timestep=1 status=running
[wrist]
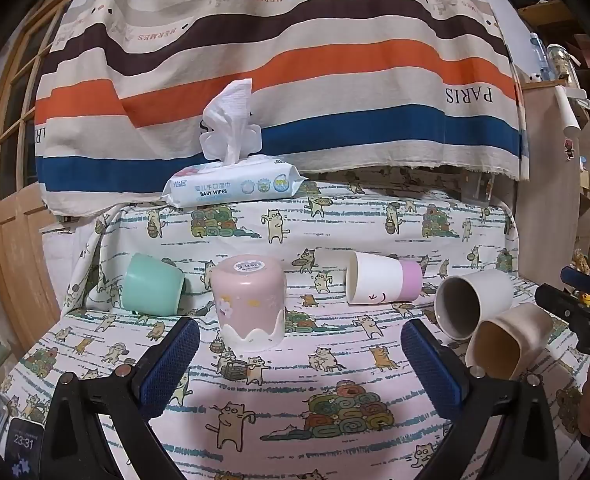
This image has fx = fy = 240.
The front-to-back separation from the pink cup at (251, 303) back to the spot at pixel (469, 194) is 190 mm.
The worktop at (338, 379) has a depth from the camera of 205 mm.
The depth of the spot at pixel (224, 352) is 245 mm.
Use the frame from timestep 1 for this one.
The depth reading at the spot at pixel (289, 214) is 362 mm.
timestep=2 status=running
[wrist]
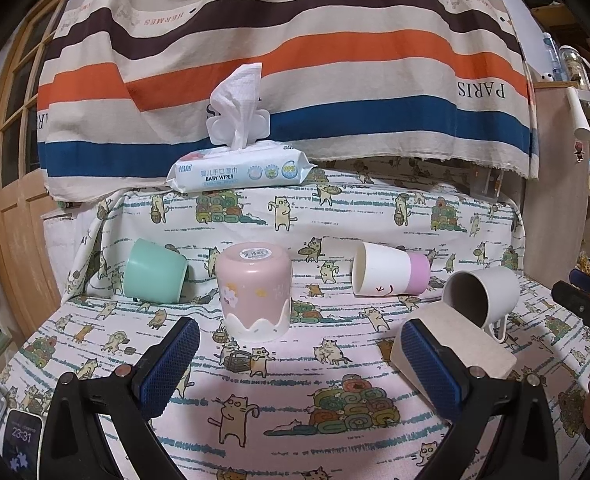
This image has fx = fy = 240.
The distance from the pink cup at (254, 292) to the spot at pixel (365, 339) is 138 mm.
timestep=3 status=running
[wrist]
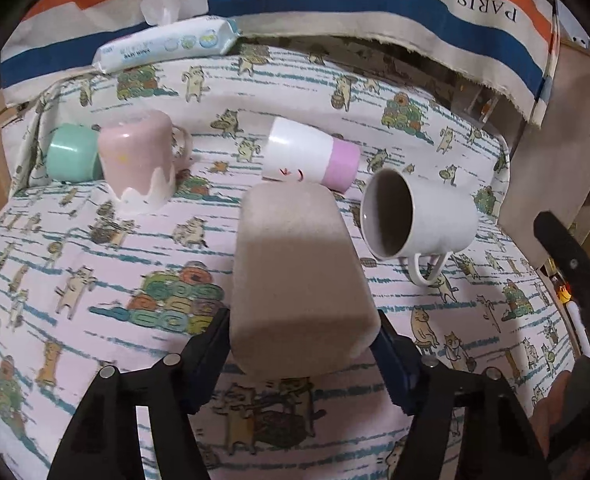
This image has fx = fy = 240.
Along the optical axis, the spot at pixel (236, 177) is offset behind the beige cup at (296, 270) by 190 mm.
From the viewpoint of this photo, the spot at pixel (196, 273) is 173 mm away.
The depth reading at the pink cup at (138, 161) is 178 mm.
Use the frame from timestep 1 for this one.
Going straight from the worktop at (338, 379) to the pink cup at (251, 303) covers 118 mm.
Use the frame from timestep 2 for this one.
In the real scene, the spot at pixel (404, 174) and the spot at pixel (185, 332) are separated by 550 mm, point to point.
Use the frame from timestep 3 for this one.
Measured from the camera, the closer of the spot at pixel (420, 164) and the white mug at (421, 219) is the white mug at (421, 219).
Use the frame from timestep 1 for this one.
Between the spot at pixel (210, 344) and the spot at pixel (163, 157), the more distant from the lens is the spot at pixel (163, 157).
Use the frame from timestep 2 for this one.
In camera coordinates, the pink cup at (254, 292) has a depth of 227 mm.
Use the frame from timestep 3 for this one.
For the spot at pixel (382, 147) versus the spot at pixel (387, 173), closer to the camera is the spot at pixel (387, 173).
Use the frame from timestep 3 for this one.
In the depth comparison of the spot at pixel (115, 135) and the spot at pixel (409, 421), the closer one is the spot at pixel (409, 421).
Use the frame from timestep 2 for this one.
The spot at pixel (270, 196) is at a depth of 350 mm.
